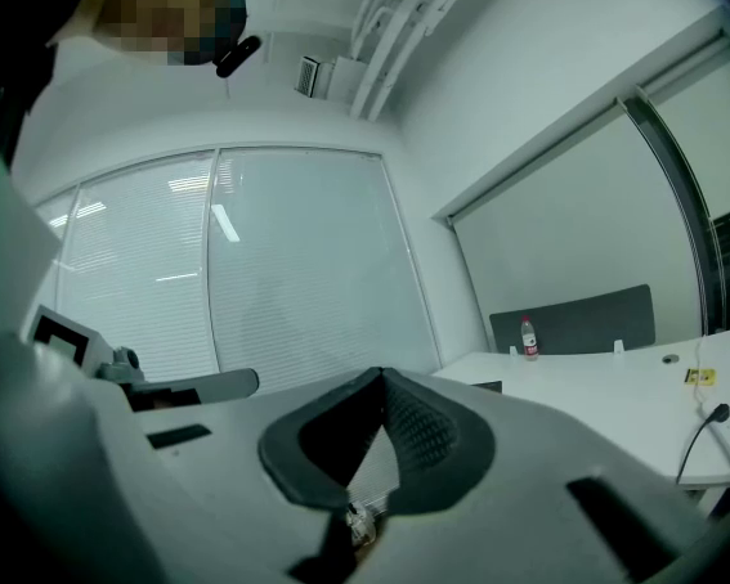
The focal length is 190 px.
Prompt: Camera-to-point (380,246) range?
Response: About 116.2 centimetres

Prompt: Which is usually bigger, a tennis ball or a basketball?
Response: A basketball is usually much bigger than a tennis ball.

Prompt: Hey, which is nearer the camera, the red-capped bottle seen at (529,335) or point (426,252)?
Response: The red-capped bottle seen at (529,335)

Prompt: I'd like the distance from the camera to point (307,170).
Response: About 108.2 centimetres

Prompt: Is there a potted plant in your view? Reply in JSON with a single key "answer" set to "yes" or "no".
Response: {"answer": "no"}

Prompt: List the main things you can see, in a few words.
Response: Gripper, white desk, bottle, desk divider, black cable, window blinds, ceiling pipes

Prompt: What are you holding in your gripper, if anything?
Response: I can't see anything clearly held in my gripper; its dark fingertips meet at the tips with a gap behind them.

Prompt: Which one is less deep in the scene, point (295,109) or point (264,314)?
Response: Point (264,314)

